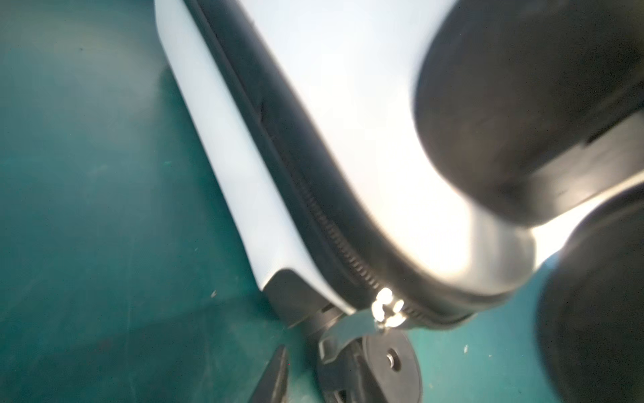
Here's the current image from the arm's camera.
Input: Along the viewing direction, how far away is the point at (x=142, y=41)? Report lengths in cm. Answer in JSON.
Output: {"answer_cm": 22.8}
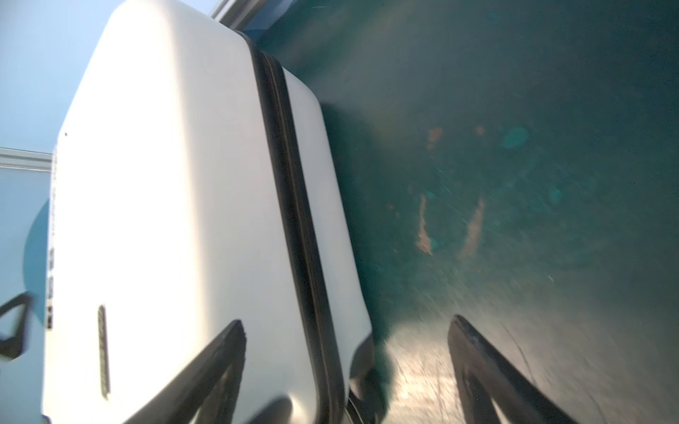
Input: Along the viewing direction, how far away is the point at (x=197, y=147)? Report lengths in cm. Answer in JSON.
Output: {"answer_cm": 15.5}
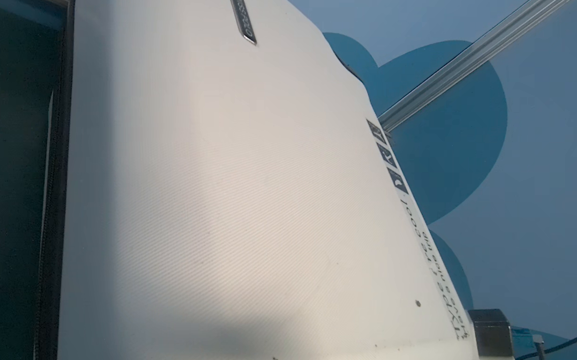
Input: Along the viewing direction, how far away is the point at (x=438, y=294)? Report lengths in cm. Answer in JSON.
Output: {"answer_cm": 24.5}
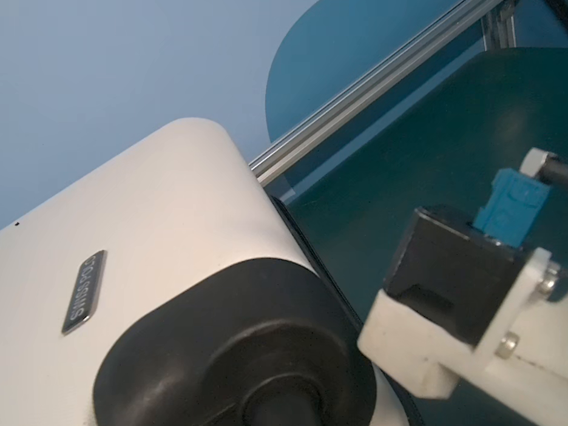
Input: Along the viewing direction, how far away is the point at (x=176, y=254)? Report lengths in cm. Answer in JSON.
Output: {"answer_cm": 15.1}
